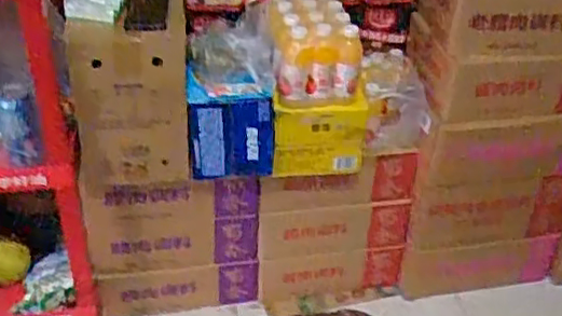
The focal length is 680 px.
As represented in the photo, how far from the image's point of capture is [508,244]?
1.691 meters

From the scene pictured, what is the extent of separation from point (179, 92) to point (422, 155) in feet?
1.847

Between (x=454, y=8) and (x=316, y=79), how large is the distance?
1.250 feet

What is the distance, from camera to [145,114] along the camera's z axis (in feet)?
4.266

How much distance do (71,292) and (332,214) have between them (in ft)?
1.937

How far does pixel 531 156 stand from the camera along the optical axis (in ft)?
4.956

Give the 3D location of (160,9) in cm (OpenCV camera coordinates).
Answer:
(-23.3, -28.9, 133.8)

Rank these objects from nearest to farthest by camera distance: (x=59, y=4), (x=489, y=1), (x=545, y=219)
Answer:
(x=59, y=4) → (x=489, y=1) → (x=545, y=219)

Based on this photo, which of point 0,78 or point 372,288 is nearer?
point 0,78

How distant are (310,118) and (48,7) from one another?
20.20 inches

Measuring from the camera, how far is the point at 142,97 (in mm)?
1275

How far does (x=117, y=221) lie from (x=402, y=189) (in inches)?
24.99

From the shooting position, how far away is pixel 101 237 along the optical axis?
149.2 cm

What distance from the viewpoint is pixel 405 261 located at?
5.588 feet

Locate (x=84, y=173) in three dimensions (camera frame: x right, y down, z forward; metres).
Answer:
(-0.387, 0.029, 1.379)

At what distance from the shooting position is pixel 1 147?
129.9cm

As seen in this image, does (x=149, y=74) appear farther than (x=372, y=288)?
No

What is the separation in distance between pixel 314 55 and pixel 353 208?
43.8 centimetres

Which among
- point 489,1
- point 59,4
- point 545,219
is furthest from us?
point 545,219

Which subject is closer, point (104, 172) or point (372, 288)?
point (104, 172)

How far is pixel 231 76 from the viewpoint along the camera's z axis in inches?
51.42

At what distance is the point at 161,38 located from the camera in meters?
1.219

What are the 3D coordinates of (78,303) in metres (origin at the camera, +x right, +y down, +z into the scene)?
(-0.438, 0.316, 1.518)
